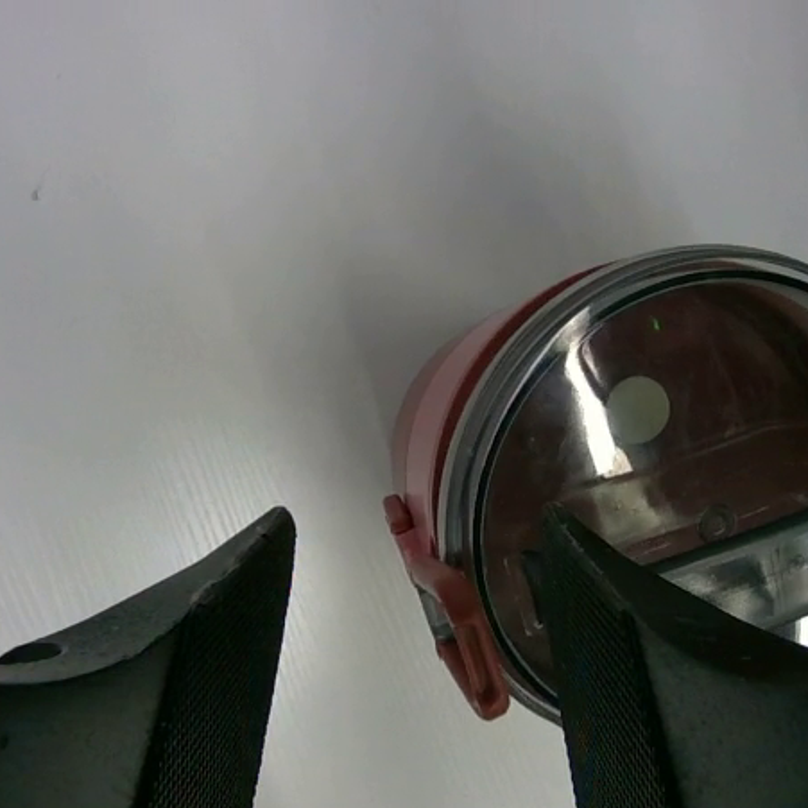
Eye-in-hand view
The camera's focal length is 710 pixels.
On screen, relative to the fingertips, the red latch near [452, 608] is lower.
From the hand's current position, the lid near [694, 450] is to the right.
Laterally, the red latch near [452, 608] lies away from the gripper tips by 0.4 inches right.
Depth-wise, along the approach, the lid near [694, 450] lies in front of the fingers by 2.1 inches.
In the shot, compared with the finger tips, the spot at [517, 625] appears lower.
